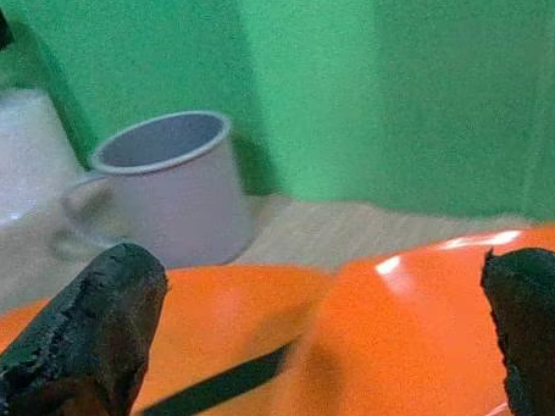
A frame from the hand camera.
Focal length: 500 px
which is deeper the spot at pixel 66,380 or the spot at pixel 476,231
1) the spot at pixel 66,380 2) the spot at pixel 476,231
Answer: 2
Which is farther away in this picture, the spot at pixel 305,247 or the spot at pixel 107,109?
1) the spot at pixel 107,109 2) the spot at pixel 305,247
Answer: 1
Where along the depth axis is the spot at pixel 53,94, counting from the camera?
1) 2.09 m 2) 0.40 m 3) 1.21 m 4) 0.70 m
Answer: 2
What's the spatial distance between the spot at pixel 189,68 and the spot at pixel 53,94?
1) 0.25 m 2) 0.07 m 3) 0.13 m 4) 0.04 m
Answer: 3
depth of the spot at pixel 255,26
1) 0.30 m 2) 0.70 m 3) 1.06 m 4) 0.46 m
Answer: 1
